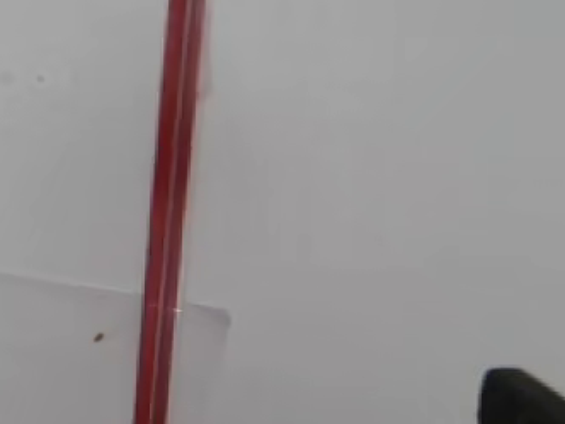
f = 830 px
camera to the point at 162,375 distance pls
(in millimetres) 259 millimetres
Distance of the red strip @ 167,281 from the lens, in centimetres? 25.3 centimetres
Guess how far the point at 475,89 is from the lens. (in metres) 0.255 metres
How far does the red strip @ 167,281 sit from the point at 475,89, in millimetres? 109 millimetres
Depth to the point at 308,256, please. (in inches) 10.2 inches
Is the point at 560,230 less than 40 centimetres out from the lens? Yes
